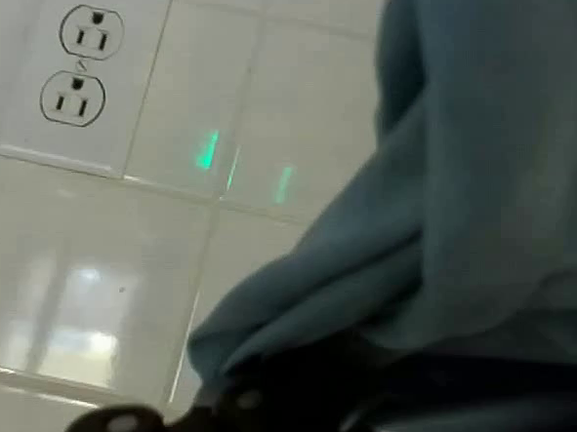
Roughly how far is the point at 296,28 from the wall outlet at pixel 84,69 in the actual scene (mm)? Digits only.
117
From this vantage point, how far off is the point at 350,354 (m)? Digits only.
0.121
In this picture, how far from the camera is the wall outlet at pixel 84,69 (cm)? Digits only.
40.9
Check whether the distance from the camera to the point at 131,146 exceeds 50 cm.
nope
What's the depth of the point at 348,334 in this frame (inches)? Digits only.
4.7
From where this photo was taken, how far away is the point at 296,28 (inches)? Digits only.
16.1
